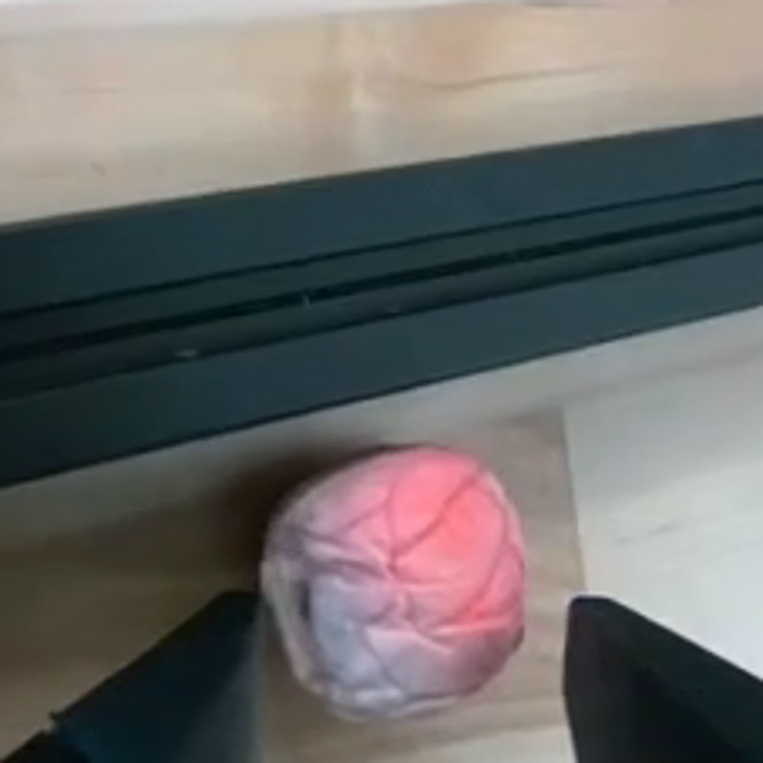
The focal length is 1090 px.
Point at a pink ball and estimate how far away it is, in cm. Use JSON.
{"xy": [401, 583], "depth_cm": 10.2}
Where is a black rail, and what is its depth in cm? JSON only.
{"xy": [247, 277], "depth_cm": 9.2}
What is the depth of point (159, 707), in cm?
7.8
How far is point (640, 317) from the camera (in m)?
0.107
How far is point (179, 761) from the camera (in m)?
0.070
